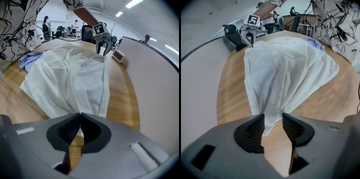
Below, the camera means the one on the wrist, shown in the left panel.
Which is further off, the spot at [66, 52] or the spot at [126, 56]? spot at [126, 56]
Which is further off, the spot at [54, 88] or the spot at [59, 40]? spot at [59, 40]
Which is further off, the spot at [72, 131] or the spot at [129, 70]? spot at [129, 70]
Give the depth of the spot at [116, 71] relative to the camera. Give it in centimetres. 30.4
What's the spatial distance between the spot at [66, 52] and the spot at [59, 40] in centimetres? 43.1
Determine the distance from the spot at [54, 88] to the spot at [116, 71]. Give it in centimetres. 33.2
